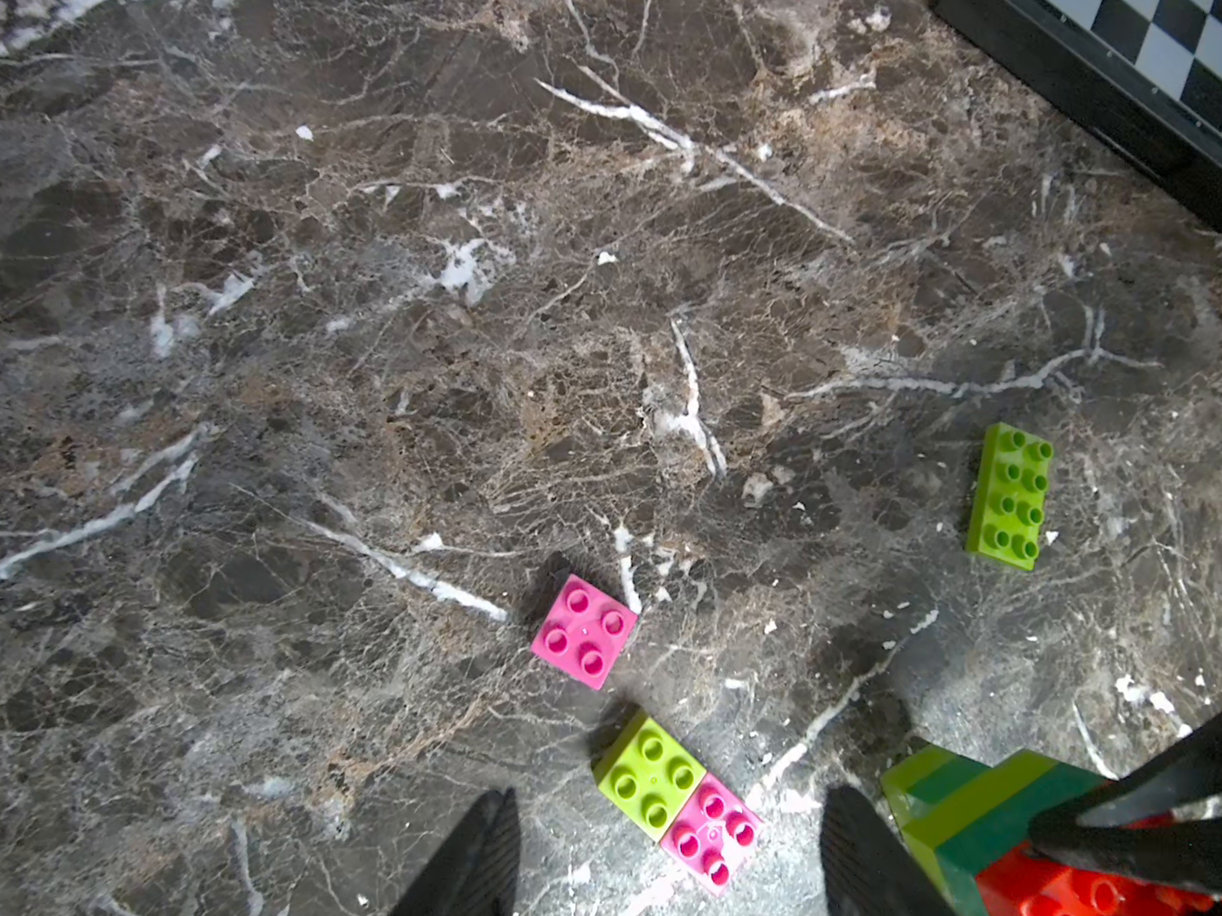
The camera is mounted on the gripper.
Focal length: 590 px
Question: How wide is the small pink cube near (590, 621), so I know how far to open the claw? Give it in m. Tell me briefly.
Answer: 0.03 m

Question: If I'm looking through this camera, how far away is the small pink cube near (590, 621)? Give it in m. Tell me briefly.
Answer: Somewhere near 0.23 m.

